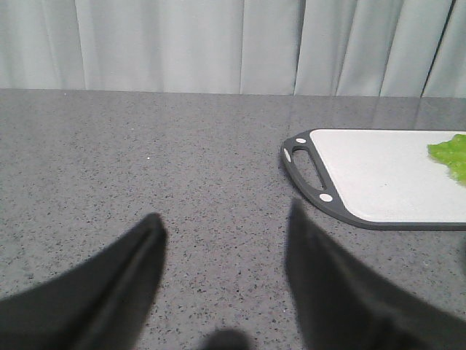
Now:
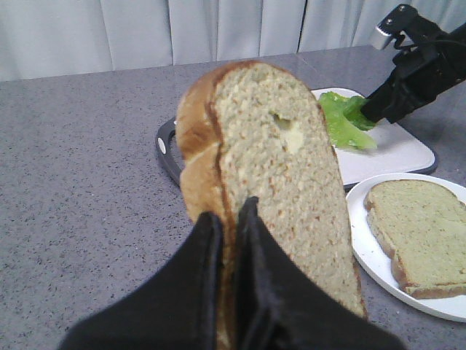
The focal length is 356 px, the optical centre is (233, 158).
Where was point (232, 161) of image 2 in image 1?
moved
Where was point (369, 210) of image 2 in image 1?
out of view
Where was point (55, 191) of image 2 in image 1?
[190, 178]
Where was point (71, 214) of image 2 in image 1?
[204, 199]
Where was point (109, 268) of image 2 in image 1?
[237, 249]
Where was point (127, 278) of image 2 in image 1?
[253, 261]
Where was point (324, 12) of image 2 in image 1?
[455, 60]
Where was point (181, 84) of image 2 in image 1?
[301, 111]
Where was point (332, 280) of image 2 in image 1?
out of view
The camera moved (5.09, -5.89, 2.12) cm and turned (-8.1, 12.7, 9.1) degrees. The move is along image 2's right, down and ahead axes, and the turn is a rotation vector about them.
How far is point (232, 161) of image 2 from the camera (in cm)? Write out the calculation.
Same point in image 1: it moved, so can't triangulate
Depth by eye: about 12.7 cm
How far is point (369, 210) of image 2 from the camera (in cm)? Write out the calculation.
Same point in image 1: out of view, so can't triangulate
Depth by eye: about 39.0 cm
